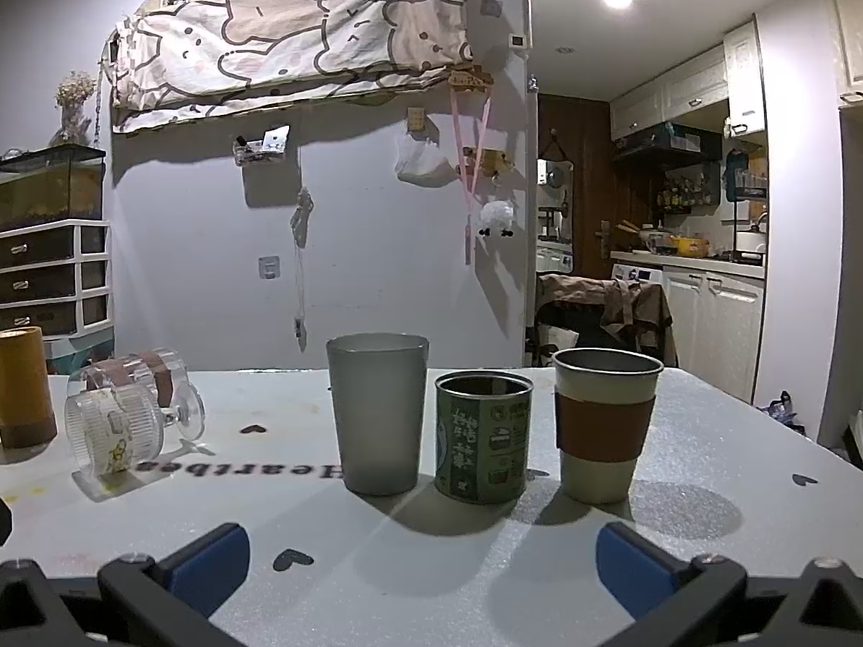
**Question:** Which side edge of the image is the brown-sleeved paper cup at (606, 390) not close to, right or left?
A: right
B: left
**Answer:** B

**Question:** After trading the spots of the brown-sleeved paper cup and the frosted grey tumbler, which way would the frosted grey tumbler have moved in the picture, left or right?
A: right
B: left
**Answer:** A

